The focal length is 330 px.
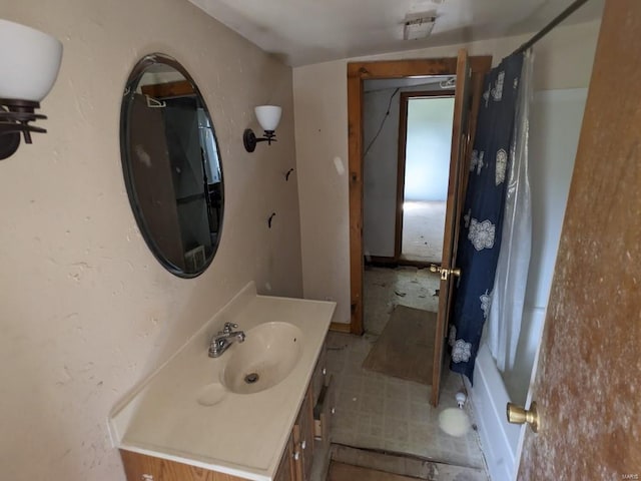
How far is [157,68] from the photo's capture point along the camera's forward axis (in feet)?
3.26

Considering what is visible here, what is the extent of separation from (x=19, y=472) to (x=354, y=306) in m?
2.16

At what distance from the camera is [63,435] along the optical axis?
0.75 metres

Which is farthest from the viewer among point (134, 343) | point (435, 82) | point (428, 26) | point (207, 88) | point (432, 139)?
point (432, 139)

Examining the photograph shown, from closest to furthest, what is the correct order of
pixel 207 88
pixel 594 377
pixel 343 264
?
1. pixel 594 377
2. pixel 207 88
3. pixel 343 264

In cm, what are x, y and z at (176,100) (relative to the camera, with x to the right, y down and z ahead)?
(-48, -47, 110)

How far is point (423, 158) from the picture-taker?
638cm

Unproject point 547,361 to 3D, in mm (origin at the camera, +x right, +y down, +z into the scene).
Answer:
(500, 266, 717)

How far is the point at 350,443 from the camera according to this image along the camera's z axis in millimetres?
1739

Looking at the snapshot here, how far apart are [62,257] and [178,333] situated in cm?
51

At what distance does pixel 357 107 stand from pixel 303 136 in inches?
16.2

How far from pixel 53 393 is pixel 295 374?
2.17ft

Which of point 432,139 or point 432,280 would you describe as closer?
point 432,280

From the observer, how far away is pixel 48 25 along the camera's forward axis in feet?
2.23

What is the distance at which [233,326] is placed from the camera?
1.35 meters

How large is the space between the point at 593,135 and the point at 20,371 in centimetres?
120

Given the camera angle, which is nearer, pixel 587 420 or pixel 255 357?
pixel 587 420

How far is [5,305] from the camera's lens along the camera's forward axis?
0.62m

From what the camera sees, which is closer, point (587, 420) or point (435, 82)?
point (587, 420)

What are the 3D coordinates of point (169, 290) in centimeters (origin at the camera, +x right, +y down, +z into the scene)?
(-50, 17, 108)

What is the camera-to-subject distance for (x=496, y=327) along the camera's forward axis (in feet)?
5.95

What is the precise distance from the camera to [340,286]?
2611 millimetres

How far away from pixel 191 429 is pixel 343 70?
2.09m
